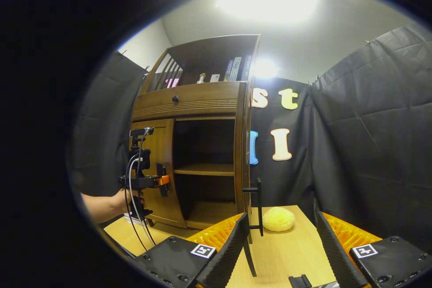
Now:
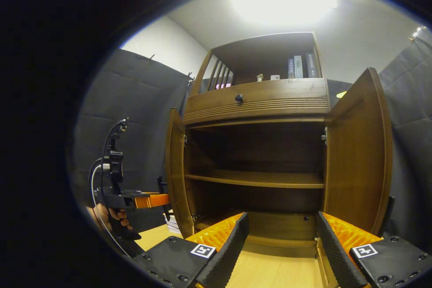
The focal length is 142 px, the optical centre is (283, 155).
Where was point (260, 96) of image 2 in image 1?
[193, 97]
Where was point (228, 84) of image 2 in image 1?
[176, 79]
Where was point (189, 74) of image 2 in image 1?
[146, 68]
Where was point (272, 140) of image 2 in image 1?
[207, 133]
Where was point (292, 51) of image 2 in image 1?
[237, 52]
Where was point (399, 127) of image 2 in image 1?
[331, 124]
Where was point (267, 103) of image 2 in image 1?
[197, 103]
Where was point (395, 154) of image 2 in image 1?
[327, 148]
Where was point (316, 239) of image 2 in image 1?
hidden
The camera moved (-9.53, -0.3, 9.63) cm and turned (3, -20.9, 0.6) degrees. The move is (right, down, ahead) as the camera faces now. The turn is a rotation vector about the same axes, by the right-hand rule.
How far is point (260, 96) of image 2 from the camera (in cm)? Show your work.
In image 1: (193, 97)
Lens distortion: too large to triangulate
Estimated depth: about 41.2 cm
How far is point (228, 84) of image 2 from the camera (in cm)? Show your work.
In image 1: (176, 79)
Lens distortion: too large to triangulate
Estimated depth: about 77.5 cm
